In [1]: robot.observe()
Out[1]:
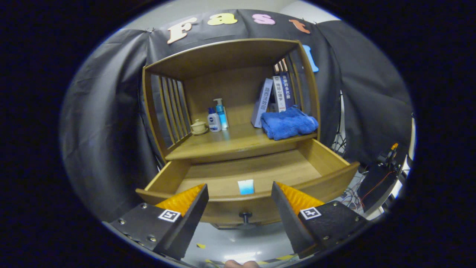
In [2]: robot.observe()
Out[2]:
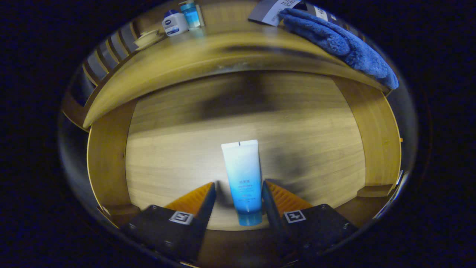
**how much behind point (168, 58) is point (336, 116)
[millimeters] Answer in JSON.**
{"value_mm": 108}

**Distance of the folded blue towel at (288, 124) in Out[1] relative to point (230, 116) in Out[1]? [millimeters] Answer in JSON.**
{"value_mm": 405}

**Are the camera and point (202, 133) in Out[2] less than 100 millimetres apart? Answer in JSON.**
{"value": false}

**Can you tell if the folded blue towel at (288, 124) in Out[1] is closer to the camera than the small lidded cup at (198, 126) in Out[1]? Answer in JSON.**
{"value": true}

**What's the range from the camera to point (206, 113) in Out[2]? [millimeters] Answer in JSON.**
{"value_mm": 197}

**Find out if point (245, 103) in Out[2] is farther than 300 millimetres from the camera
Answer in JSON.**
{"value": false}

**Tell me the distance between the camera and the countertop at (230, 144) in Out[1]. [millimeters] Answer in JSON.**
{"value_mm": 405}

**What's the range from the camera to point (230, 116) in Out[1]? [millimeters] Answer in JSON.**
{"value_mm": 681}

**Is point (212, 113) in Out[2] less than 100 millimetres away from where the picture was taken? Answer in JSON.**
{"value": false}

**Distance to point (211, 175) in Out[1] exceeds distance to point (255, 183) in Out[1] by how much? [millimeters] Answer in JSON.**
{"value_mm": 74}

